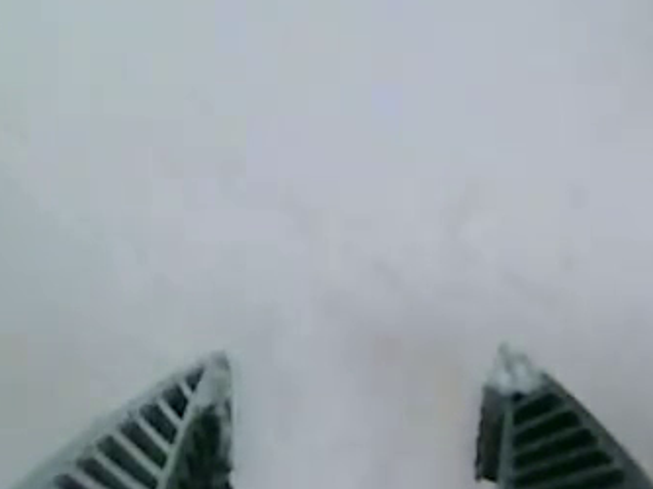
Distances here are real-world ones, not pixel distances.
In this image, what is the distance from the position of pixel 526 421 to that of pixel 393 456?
8.3cm

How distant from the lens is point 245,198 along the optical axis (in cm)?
23.9

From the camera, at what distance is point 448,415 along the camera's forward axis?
0.697ft

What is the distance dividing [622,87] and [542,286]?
69mm

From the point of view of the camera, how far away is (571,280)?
229 millimetres

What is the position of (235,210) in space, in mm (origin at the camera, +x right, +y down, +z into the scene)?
(-24, -9, 237)

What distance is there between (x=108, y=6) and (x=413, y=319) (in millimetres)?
138

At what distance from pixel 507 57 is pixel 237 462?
140 mm

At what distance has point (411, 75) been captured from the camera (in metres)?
0.260

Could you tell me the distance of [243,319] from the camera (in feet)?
0.730

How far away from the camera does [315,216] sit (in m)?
0.237

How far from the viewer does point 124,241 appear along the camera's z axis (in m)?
0.232

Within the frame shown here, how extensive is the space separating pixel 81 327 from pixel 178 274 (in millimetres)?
28

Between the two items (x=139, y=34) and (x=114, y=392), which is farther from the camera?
(x=139, y=34)

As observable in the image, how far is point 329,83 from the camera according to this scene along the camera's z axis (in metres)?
0.258

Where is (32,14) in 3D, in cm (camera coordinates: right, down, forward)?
(-9.2, -7.2, 27.0)

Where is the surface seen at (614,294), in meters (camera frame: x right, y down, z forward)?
(0.071, 0.012, 0.228)

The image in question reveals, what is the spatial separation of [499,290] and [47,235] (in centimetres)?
11.9

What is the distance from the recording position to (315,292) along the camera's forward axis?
22.6 centimetres

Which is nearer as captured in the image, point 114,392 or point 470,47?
point 114,392

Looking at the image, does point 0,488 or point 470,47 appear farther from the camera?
point 470,47
